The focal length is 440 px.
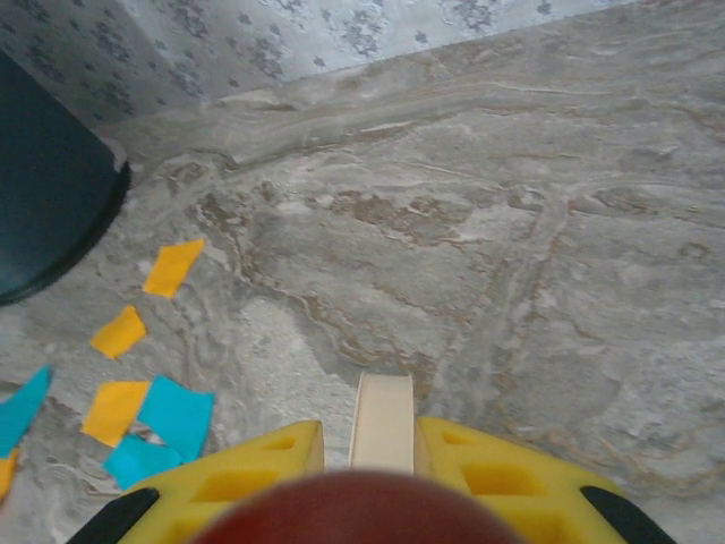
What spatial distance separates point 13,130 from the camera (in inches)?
15.97

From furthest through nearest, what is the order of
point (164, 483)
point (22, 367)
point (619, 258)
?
point (22, 367) > point (619, 258) > point (164, 483)

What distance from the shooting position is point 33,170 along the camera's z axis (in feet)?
1.384

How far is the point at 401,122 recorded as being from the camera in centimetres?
40.9

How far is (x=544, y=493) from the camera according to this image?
0.062 m

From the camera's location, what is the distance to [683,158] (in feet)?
0.955

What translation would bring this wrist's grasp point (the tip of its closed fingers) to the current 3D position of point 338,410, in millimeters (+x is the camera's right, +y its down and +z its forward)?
(-17, 52, 187)

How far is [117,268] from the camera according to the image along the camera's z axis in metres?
0.440

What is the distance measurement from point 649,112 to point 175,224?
0.424m

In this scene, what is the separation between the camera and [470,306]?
0.288 meters

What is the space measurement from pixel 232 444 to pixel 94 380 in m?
0.160

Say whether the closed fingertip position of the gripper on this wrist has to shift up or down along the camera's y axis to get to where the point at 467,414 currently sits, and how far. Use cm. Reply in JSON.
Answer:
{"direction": "down", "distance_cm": 4.6}

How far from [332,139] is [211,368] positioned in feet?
0.786

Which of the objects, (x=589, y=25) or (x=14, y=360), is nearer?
(x=589, y=25)

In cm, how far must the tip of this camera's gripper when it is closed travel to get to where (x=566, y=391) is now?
18.7

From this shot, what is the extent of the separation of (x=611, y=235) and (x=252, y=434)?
26.6 centimetres

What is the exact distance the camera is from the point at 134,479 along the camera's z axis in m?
0.302

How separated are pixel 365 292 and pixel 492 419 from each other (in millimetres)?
123

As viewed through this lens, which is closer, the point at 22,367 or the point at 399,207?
the point at 399,207

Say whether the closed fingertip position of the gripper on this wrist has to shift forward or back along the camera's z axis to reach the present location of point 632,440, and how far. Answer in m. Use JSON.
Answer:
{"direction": "forward", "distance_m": 0.125}

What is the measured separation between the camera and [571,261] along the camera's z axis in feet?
0.919

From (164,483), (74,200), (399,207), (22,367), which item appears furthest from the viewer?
(74,200)

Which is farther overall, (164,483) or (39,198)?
(39,198)

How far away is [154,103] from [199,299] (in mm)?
347

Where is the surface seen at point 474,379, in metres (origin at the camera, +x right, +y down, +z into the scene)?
(0.065, 0.063, 0.262)

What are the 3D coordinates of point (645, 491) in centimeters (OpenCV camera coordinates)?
(13.3, 10.3, 20.7)

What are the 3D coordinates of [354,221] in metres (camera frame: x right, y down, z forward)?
(-0.008, -0.042, 0.363)
